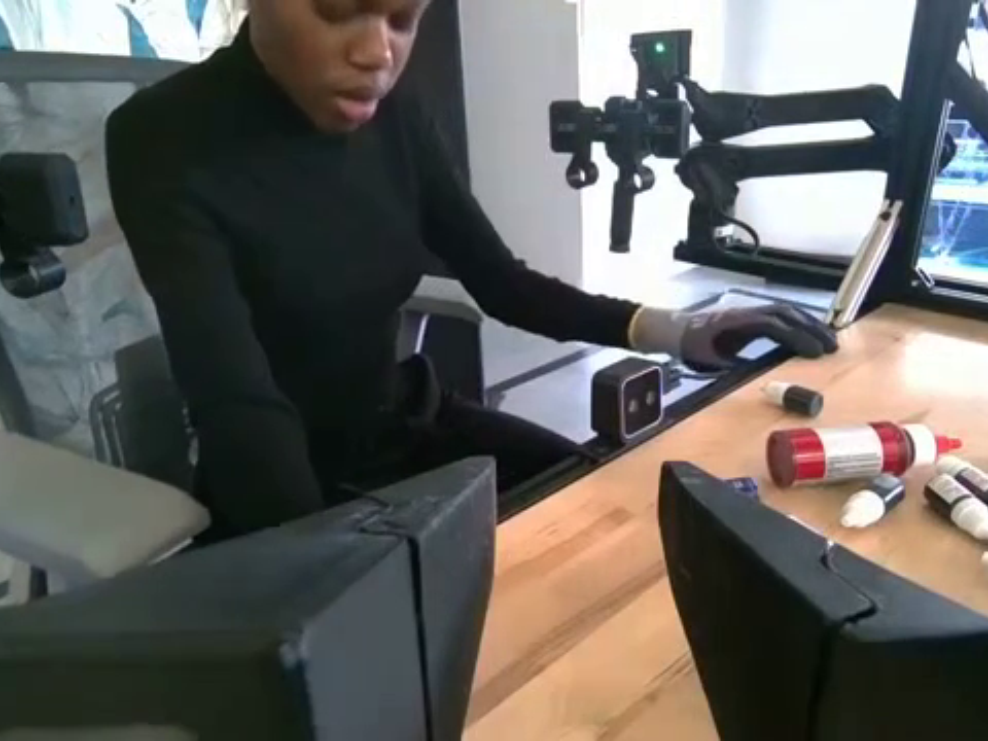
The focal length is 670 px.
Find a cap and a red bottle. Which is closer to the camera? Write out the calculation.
Cap: at (801, 400), depth ≈ 49.6 cm
Red bottle: at (847, 453), depth ≈ 39.6 cm
Comparison: 39.6 < 49.6
Answer: red bottle
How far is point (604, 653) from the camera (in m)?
0.309
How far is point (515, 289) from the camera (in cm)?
74.1
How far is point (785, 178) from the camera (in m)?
0.851
